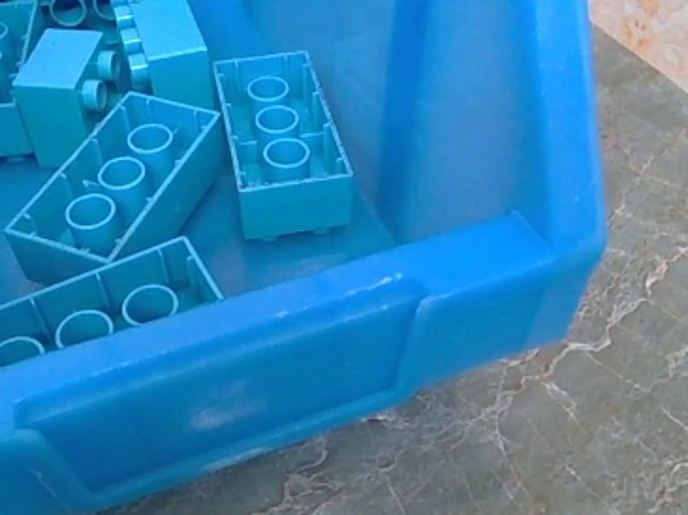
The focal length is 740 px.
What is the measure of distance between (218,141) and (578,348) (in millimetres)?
119

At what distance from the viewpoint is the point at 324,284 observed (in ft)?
0.452

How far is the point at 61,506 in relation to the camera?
0.134 m

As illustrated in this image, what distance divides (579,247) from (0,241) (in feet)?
0.530

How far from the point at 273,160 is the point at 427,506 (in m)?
0.105

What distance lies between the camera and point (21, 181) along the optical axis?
0.230m

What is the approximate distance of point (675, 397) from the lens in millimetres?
190

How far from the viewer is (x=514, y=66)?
0.472ft

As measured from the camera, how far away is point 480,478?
173mm

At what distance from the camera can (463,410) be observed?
185 mm

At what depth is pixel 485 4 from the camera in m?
0.148

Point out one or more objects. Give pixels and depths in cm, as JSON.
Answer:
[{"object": "bin", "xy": [459, 78], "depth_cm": 16.3}]

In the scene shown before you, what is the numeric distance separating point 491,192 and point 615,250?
8.1 centimetres

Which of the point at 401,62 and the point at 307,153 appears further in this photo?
the point at 307,153

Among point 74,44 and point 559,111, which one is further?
point 74,44

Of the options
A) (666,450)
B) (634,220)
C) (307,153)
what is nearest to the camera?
(666,450)

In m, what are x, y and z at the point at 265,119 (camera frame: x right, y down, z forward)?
(-0.024, -0.042, 0.224)

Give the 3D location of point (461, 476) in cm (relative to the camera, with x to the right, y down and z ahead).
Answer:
(2.8, 5.2, 17.3)
